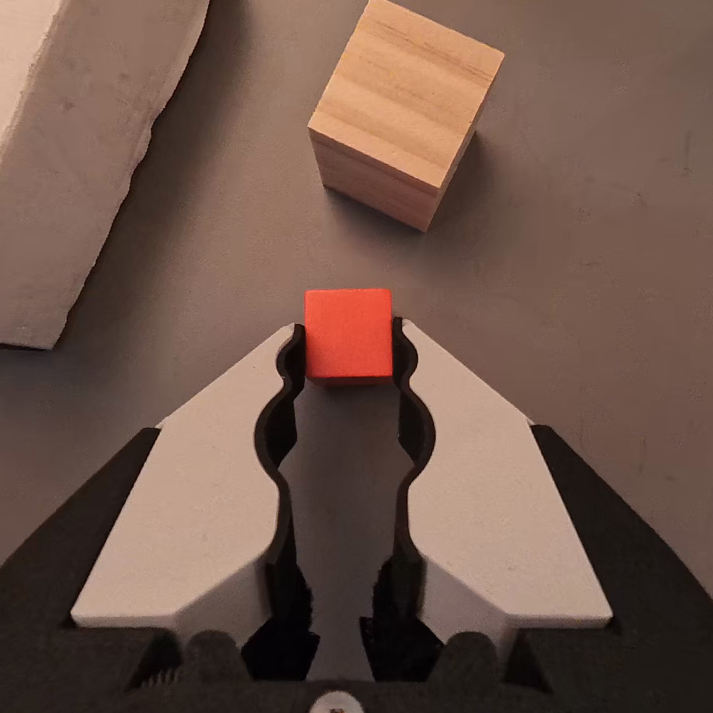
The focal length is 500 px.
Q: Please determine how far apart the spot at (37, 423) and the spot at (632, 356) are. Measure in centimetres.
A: Close to 20.2 cm.
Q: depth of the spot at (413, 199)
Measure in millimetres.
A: 148 mm from the camera.
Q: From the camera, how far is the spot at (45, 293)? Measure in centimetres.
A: It's about 15.5 cm away.
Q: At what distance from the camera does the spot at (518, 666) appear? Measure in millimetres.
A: Depth: 62 mm.
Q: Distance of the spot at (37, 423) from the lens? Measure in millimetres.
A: It's about 172 mm away.
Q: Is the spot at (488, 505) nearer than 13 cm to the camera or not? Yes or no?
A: yes
